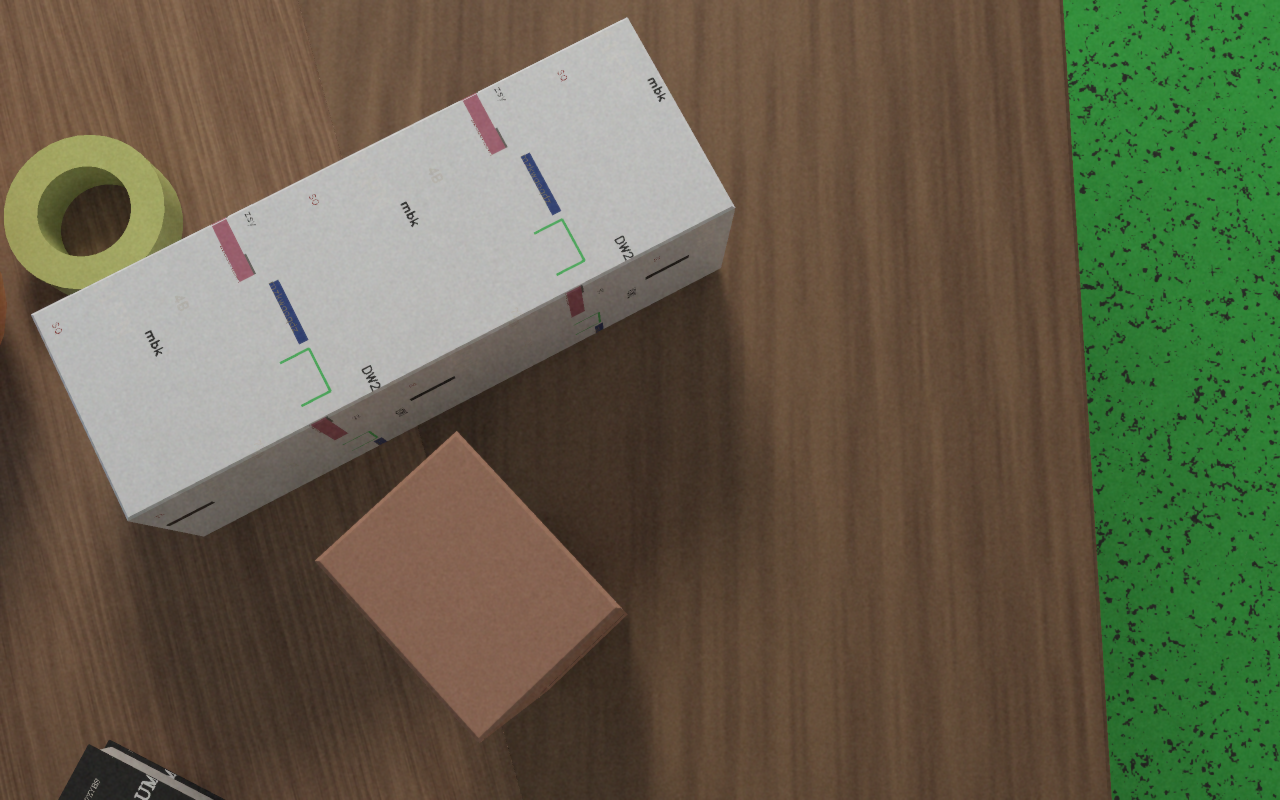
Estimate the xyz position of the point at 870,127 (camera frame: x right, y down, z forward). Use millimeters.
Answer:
(83, -98, 479)

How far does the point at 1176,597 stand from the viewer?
1.202 metres

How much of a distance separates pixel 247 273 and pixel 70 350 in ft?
0.185

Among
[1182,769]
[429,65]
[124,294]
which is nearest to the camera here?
[124,294]

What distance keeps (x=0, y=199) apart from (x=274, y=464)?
0.526 feet

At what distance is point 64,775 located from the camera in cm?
44.1

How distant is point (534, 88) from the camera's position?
407 millimetres

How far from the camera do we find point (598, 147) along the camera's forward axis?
1.324 ft

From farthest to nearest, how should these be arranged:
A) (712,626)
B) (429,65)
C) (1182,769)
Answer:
1. (1182,769)
2. (429,65)
3. (712,626)

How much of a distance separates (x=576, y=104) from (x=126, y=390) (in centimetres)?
15.9

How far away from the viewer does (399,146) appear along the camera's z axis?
403mm

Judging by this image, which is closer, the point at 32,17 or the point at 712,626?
the point at 712,626

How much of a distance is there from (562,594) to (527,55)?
0.930 ft

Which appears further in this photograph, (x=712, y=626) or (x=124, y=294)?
(x=712, y=626)

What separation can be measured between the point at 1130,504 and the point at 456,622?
1.080 metres

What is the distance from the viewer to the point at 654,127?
0.405m

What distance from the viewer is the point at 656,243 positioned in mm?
399

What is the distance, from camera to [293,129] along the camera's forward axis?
47.8 cm

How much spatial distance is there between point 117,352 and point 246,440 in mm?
47

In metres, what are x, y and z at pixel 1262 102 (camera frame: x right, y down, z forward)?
(0.601, -0.287, 1.280)

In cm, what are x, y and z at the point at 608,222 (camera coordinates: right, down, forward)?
(-0.9, -5.3, 40.0)

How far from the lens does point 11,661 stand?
447mm
